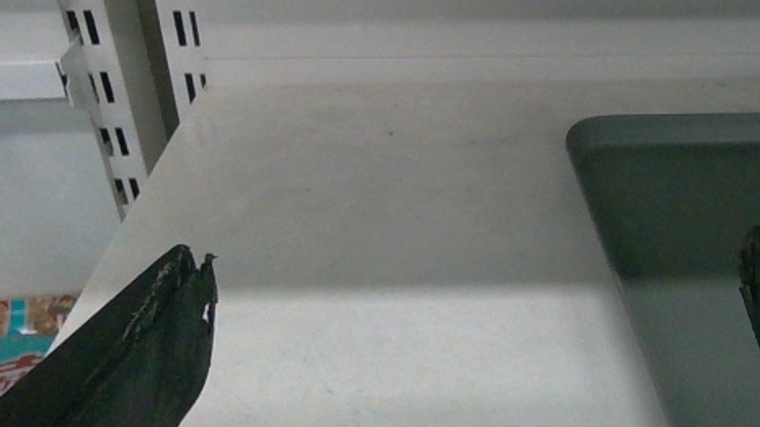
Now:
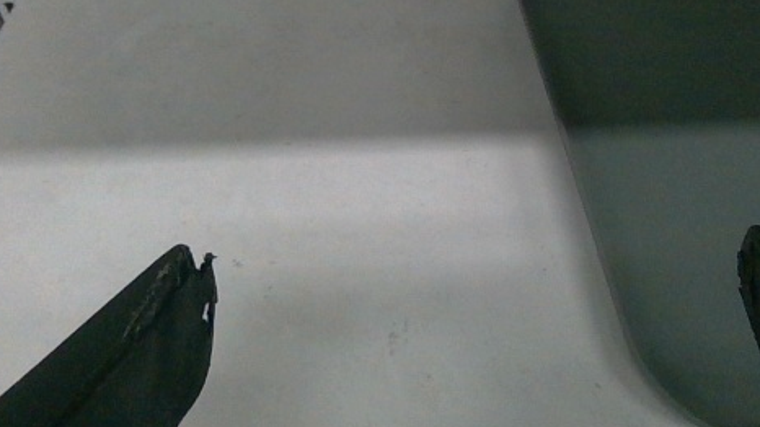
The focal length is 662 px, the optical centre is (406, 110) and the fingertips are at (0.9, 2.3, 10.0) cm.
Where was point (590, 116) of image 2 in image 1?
[643, 268]
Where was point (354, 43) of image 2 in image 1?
[430, 206]
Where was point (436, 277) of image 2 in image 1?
[506, 409]
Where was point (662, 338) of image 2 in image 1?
out of view
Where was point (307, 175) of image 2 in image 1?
[390, 316]
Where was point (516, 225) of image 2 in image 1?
[578, 366]
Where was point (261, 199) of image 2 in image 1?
[350, 336]
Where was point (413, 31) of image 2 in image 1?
[481, 196]
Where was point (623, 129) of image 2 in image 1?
[674, 280]
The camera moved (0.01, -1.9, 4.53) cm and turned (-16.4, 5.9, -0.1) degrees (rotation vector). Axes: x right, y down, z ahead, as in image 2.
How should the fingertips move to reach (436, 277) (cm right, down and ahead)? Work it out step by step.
In image 1: (506, 409)
Lens distortion: small
Without the rotation = (506, 409) rotated by (16.4, -5.9, 0.1) degrees = (431, 200)
Parallax in y = 200 − 277 = -77 px
Pixels from centre = 200 − 110 = 90 px
Depth = (focal length × move down − pixels from centre × move ahead) / parallax = (662 × (-1.9) − 90 × 4.53) / (-77) = (-1257.8 − 407.7) / (-77) = -1665.5 / (-77) = 21.6 cm
Right of the camera = (x − centre x) × depth / focal length = (436 − 406) × 21.6 / 662 = 1.0 cm
Down from the camera = (y − centre y) × depth / focal length = (277 − 110) × 21.6 / 662 = 5.4 cm
From the fingertips = (right, down, depth) − fingertips = (1.0, 5.4, 21.6) − (0.9, 2.3, 10.0) = (0.1, 3.1, 11.6) cm
Between the fingers? no
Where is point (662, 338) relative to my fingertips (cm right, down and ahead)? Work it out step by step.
In image 1: out of view, so can't triangulate
Estimated depth ≈ 20.6 cm
Right of the camera ≈ 8.1 cm
Down from the camera ≈ 7.2 cm
From the fingertips = (right, down, depth) − fingertips = (8.1, 7.2, 20.6) − (0.9, 2.3, 10.0) = (7.2, 4.9, 10.6) cm
Between the fingers? no
